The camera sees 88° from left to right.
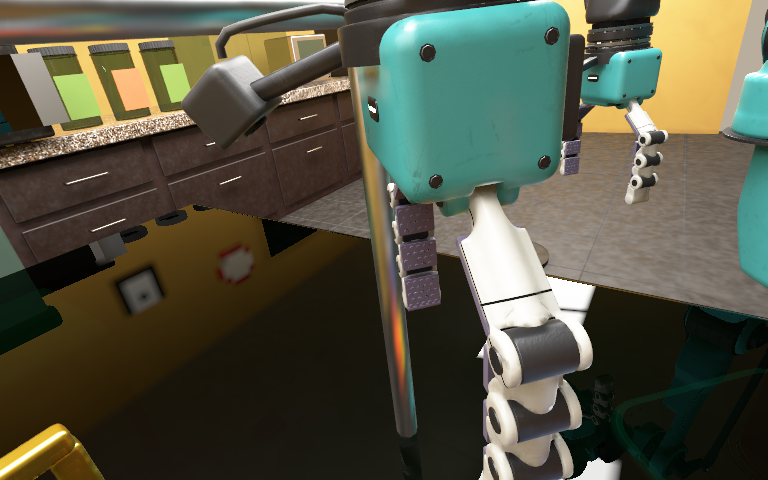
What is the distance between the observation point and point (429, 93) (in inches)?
4.11

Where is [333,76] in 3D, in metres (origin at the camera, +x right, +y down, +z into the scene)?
(-0.465, -1.507, 3.652)

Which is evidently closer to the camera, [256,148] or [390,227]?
[390,227]

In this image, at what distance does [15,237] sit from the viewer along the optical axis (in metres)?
1.801

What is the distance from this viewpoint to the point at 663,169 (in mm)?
3148

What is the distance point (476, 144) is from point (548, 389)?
0.071 meters

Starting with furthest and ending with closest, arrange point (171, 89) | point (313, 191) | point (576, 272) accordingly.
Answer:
point (313, 191) > point (171, 89) > point (576, 272)

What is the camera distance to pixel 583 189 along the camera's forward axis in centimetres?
295.1

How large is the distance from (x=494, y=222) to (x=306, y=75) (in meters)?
0.083

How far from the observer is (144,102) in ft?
7.212

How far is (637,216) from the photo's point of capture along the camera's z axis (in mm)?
2452

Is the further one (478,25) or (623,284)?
(623,284)

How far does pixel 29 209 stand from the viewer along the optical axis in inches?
71.16

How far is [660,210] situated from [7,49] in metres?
3.416

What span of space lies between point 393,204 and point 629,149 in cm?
427.0

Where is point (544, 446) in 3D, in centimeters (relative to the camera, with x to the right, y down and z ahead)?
(4.8, 6.2, 12.0)

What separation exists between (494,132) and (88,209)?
8.036ft

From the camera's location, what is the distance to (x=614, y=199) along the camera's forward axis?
2724 mm

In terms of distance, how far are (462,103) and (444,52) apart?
1.4 centimetres

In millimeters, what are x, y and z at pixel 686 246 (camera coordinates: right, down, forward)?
(1585, 34, 2077)

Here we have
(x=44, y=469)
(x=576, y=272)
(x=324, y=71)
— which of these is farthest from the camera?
(x=576, y=272)

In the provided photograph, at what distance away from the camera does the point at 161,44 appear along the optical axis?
2.227 metres

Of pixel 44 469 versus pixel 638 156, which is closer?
pixel 44 469
